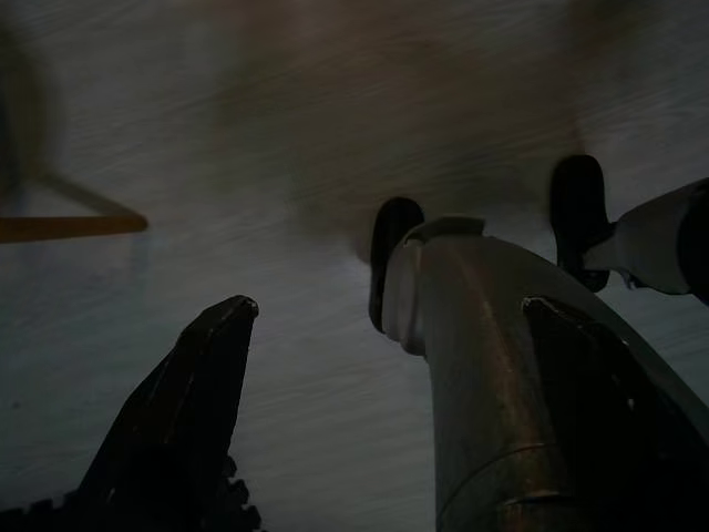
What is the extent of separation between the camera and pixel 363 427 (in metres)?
0.691

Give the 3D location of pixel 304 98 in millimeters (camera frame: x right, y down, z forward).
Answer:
(-72, -212, 582)

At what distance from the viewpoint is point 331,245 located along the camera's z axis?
0.622 meters

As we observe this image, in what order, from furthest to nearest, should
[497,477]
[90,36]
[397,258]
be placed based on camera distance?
1. [90,36]
2. [397,258]
3. [497,477]

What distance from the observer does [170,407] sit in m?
0.069

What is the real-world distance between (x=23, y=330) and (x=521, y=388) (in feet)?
2.438

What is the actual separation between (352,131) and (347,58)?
0.090 m

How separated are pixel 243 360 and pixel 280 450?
0.663 m

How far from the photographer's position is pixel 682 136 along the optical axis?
23.54 inches

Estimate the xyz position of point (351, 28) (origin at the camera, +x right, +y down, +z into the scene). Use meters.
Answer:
(-0.010, -0.294, 0.565)

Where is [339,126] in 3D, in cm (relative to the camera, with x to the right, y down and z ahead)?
(-2.6, -17.8, 59.0)

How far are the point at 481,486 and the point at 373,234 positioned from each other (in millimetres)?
512

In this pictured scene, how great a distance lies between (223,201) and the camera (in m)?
0.609

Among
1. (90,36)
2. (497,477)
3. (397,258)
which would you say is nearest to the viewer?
(497,477)

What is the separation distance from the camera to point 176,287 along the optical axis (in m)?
0.635

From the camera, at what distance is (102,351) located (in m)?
0.657

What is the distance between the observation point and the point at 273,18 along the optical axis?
0.563m

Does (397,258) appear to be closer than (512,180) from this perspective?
Yes

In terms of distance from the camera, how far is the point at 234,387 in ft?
0.312

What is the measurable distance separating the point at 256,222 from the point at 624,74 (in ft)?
1.689

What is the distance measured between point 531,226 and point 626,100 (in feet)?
0.652
